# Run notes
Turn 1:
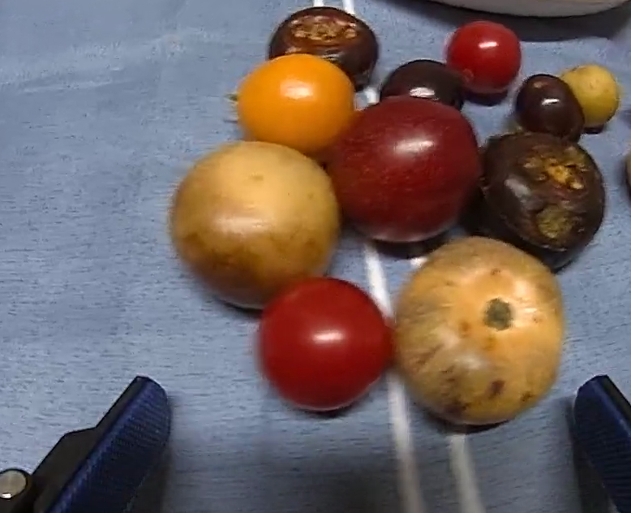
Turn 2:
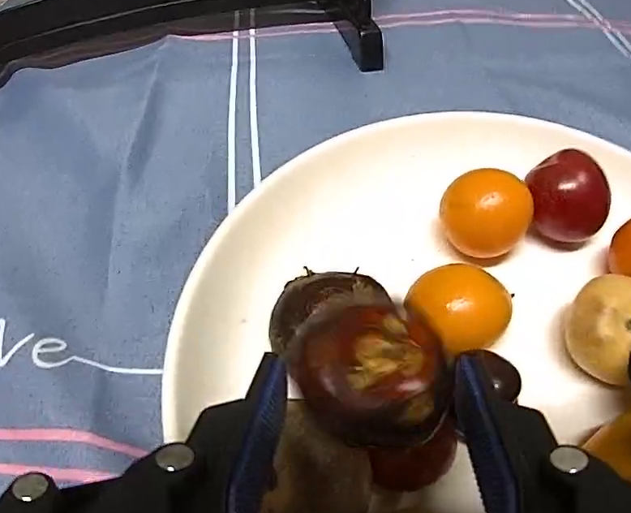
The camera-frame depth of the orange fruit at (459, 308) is 0.159m.
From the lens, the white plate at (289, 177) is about 0.203m away.
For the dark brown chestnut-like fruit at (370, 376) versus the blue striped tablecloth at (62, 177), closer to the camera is the dark brown chestnut-like fruit.
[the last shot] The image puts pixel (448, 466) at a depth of 0.142m.
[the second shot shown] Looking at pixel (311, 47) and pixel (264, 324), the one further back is pixel (311, 47).
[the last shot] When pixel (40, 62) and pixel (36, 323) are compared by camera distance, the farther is pixel (40, 62).
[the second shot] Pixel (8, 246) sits 0.216m from the camera.
